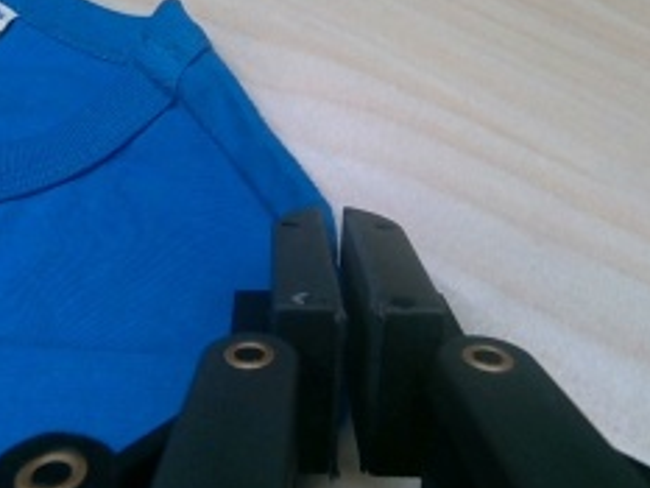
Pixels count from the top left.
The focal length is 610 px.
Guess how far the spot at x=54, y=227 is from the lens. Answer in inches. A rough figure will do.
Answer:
Close to 4 in.
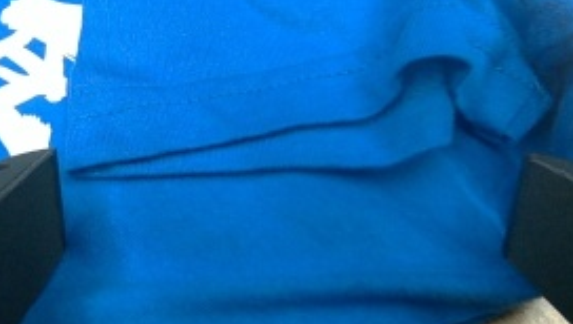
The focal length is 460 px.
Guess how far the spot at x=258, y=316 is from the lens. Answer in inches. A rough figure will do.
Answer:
Close to 3 in.
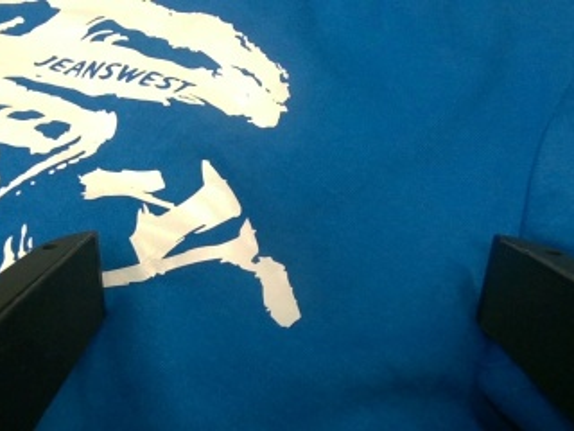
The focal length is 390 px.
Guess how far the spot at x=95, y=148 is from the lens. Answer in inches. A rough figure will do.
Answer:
Close to 4 in.
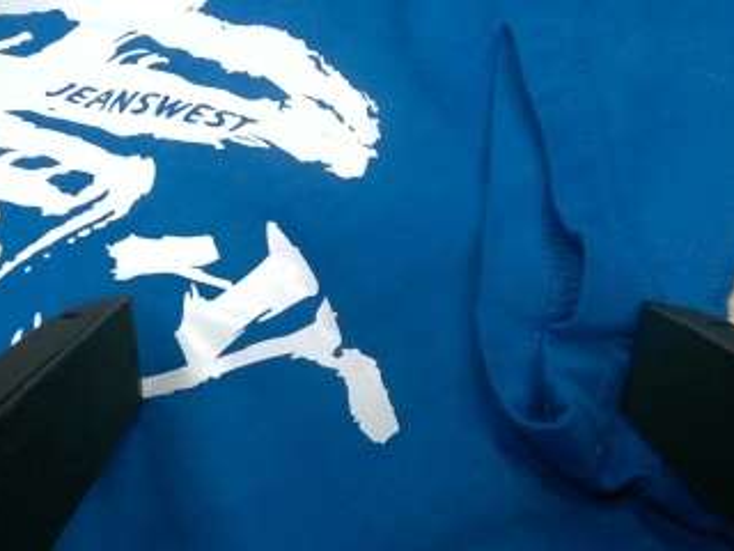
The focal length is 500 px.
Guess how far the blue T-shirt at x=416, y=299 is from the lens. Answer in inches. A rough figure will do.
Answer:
Close to 4 in.
